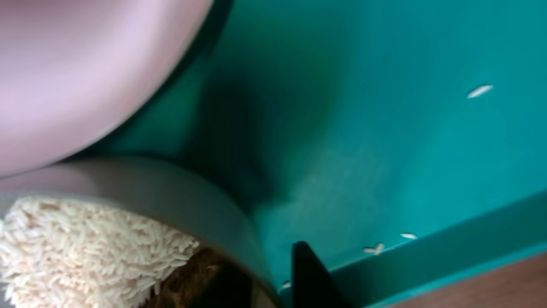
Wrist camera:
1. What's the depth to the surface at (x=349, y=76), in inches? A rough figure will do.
Around 4 in.
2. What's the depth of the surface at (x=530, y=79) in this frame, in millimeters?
97 mm or so.
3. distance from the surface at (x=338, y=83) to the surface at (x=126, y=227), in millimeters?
~86 mm
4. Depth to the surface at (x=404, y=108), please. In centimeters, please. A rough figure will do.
Depth: 10 cm.
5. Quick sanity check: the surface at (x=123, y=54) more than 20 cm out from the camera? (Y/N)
N
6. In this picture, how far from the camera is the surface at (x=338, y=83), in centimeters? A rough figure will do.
It's 9 cm away.
